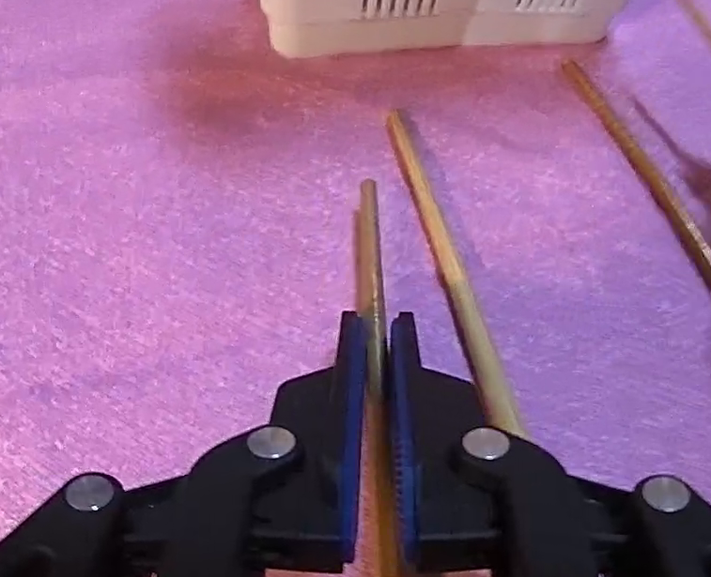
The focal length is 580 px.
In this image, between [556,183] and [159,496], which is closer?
[159,496]

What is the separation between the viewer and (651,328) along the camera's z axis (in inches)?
5.71

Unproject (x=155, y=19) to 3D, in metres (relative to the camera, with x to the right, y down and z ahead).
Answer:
(-0.074, -0.095, 0.184)

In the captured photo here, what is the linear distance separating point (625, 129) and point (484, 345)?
99 mm

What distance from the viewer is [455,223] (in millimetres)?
156

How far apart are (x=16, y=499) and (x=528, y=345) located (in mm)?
130

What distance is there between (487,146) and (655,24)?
0.12 meters

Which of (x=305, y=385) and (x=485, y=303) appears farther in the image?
(x=485, y=303)

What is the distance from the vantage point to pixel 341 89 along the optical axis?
0.571 feet

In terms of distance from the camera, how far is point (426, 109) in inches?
6.82

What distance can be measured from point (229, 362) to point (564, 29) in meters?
0.16

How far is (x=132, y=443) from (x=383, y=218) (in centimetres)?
8.6

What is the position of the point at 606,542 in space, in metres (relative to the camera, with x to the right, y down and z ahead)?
(0.032, 0.035, 0.067)

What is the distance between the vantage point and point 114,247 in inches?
5.67

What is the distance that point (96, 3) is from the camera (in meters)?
0.19

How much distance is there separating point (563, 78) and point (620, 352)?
101 millimetres

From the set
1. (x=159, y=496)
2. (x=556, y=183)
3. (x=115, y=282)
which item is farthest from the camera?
(x=556, y=183)

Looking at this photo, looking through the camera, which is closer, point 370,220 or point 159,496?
point 159,496

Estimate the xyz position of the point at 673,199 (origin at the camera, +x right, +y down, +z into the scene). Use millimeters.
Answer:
(102, -25, 163)

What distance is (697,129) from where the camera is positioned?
18.1 centimetres

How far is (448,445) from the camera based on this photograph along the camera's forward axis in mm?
84

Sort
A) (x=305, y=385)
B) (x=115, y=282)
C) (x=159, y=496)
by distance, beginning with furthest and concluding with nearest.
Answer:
1. (x=115, y=282)
2. (x=305, y=385)
3. (x=159, y=496)

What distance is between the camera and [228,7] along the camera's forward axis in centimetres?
18.9
